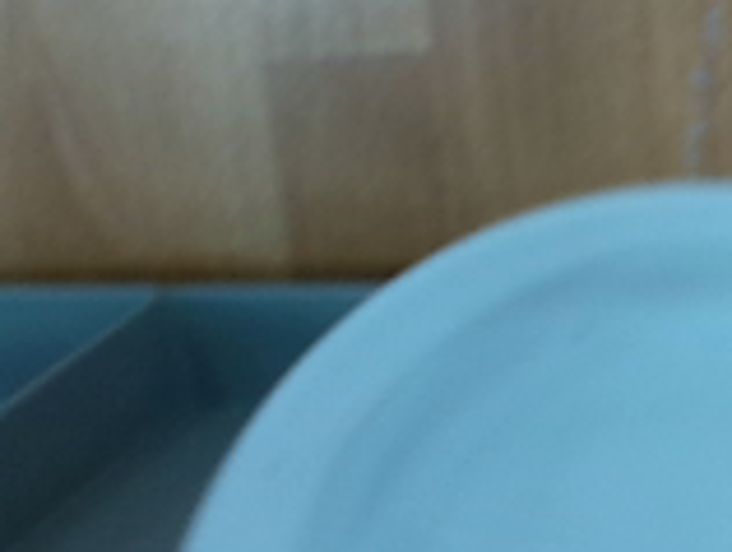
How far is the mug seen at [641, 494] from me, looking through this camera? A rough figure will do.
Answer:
Its depth is about 89mm.
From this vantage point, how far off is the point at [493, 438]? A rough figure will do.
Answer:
Estimated at 92mm.
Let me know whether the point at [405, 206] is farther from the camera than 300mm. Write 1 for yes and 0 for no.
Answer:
0
